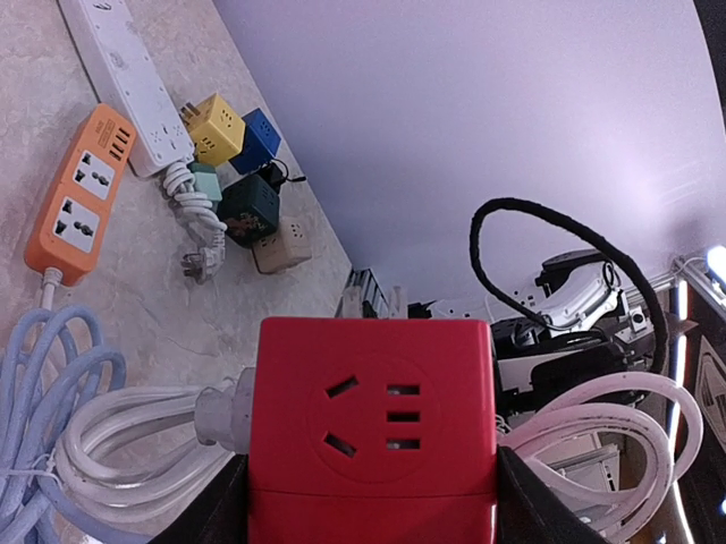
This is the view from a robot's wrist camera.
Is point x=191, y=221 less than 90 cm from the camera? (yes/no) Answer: Yes.
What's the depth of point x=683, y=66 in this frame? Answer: ~55.8 cm.
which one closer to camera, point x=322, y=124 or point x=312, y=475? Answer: Point x=312, y=475.
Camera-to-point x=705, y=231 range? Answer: ~71.2 cm.
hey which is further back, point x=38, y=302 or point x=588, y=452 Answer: Point x=588, y=452.
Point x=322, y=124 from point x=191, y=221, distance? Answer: ~45.0 cm.
